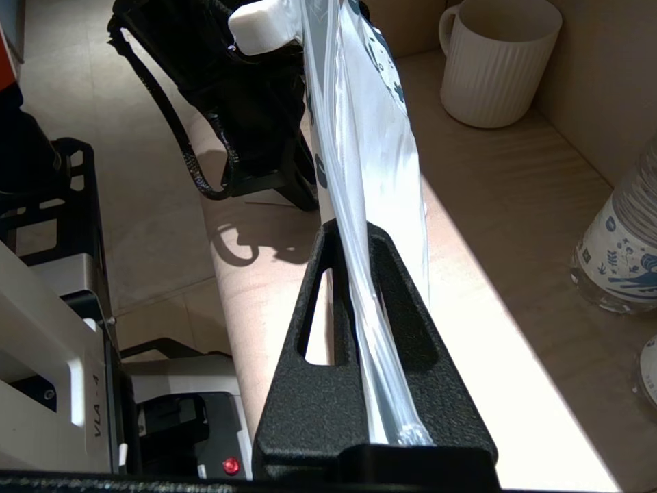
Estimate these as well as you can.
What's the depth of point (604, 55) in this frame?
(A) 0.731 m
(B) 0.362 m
B

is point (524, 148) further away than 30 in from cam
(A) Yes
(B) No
B

